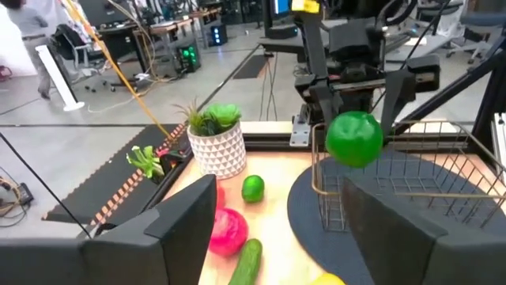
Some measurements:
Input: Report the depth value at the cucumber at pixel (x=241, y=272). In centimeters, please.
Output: 38.7 cm
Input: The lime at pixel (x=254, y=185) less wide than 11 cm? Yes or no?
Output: Yes
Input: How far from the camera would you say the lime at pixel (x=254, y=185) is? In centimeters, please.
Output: 54.2 cm
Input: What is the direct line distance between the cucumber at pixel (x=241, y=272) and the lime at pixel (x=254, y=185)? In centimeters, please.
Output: 19.0 cm
